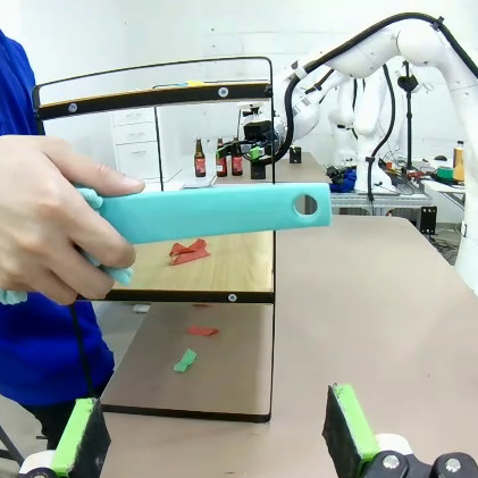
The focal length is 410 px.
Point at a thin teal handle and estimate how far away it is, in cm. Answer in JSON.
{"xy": [234, 209], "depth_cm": 23.7}
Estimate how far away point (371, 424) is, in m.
0.405
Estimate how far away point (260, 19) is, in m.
2.891
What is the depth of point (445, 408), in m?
0.404
